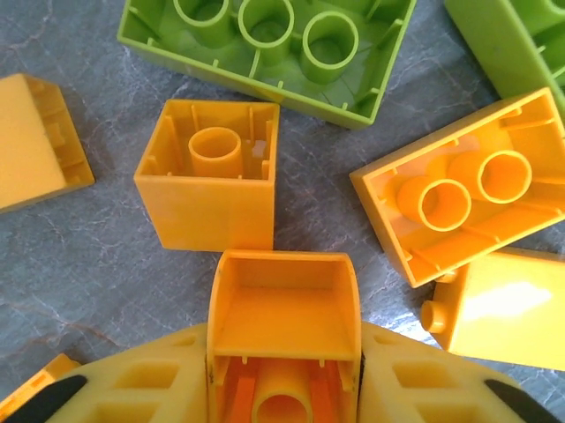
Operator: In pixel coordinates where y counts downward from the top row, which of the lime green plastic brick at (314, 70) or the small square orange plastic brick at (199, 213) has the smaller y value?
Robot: The lime green plastic brick
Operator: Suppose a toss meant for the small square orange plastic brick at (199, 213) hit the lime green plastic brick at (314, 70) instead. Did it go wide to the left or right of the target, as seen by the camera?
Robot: Right
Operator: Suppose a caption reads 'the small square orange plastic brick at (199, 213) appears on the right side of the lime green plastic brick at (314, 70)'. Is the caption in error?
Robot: Yes
